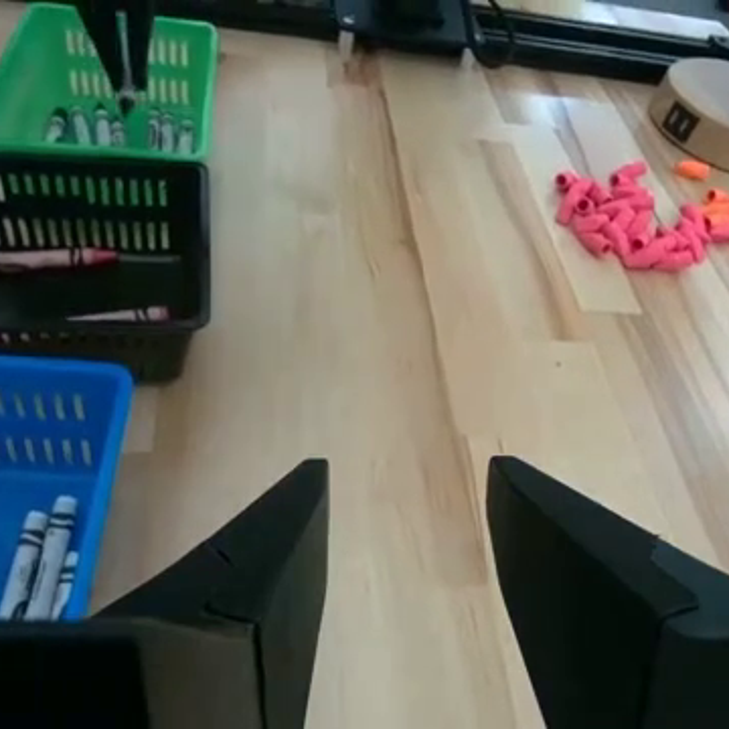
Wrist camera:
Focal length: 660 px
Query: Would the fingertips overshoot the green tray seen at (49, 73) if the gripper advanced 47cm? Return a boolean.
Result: true
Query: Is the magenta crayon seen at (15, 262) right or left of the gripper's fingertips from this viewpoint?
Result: left
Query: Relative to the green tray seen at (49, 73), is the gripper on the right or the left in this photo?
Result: right
